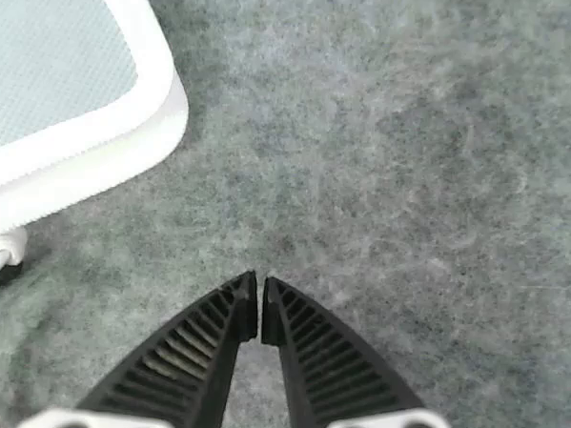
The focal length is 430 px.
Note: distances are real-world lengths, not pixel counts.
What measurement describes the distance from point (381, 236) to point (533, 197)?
0.049m

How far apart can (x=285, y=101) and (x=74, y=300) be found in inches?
4.00

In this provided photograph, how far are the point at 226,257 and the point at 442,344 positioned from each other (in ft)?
0.247

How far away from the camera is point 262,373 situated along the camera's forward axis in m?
0.140

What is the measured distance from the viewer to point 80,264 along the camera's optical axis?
0.154 meters

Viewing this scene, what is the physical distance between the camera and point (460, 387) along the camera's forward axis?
130 mm

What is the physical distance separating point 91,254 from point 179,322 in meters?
0.068

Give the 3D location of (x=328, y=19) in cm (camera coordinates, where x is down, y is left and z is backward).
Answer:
(-7.0, -1.5, -15.5)

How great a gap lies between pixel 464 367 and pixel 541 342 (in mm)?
24

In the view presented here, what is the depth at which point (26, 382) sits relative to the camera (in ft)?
0.488

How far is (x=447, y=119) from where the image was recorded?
144mm

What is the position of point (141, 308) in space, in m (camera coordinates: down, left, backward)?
(0.032, 0.049, -0.148)

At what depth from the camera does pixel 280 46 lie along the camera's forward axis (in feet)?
0.512

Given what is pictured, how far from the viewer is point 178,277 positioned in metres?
0.148

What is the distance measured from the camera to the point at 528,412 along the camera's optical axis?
0.127m

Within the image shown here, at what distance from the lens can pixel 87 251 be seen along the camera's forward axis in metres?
0.154

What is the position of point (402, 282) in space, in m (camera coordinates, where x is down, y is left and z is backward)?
(0.022, -0.038, -0.138)

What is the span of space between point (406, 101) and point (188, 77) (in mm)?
79
